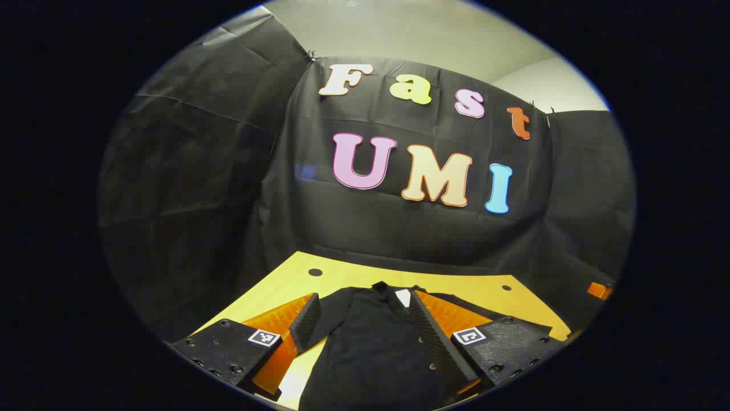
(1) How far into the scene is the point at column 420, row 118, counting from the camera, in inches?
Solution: 28.7
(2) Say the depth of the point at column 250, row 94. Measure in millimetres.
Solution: 490
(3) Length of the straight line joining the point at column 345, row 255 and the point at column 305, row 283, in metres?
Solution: 0.369
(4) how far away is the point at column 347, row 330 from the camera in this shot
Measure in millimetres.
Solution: 328
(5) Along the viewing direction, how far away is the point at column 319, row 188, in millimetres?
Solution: 823
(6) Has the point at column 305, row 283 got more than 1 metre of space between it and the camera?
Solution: No
